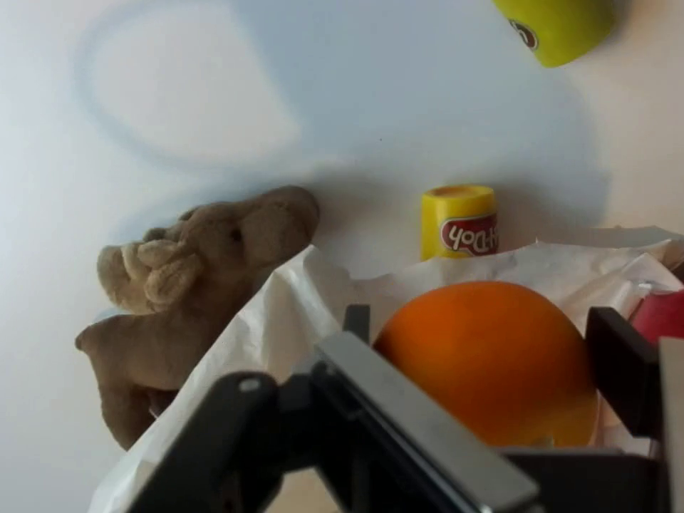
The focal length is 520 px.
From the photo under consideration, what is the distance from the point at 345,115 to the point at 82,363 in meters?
0.261

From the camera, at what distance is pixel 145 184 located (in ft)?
1.037

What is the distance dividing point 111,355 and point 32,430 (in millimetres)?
168

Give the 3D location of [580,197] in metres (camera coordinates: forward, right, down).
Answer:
(0.277, 0.131, -0.033)

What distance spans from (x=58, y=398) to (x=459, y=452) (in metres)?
0.402

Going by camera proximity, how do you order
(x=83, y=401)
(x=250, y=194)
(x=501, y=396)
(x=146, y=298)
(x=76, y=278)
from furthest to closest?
(x=83, y=401) > (x=76, y=278) > (x=250, y=194) > (x=146, y=298) > (x=501, y=396)

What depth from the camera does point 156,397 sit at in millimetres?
334

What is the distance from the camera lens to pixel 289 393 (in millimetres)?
116

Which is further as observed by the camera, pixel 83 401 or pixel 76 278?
pixel 83 401

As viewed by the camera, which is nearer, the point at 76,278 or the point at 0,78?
the point at 0,78

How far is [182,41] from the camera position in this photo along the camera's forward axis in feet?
0.909

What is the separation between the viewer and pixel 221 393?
10.7 centimetres

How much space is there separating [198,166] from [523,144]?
0.181m

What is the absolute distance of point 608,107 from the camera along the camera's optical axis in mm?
255

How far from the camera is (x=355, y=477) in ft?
0.339

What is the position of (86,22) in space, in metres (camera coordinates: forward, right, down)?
(0.281, -0.130, -0.120)

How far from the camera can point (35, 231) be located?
1.121 feet

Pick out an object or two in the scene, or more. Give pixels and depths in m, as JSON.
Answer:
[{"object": "yellow Play-Doh tub", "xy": [460, 222], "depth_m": 0.255}, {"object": "orange", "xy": [489, 356], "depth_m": 0.134}]
